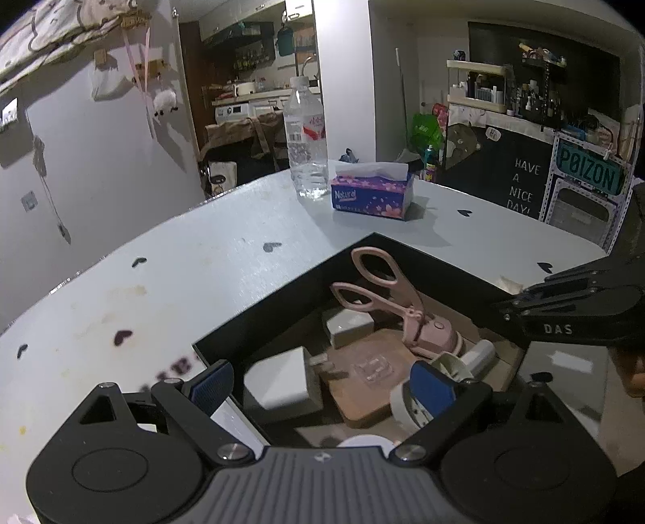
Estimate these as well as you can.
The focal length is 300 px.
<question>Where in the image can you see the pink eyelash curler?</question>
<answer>397,306</answer>
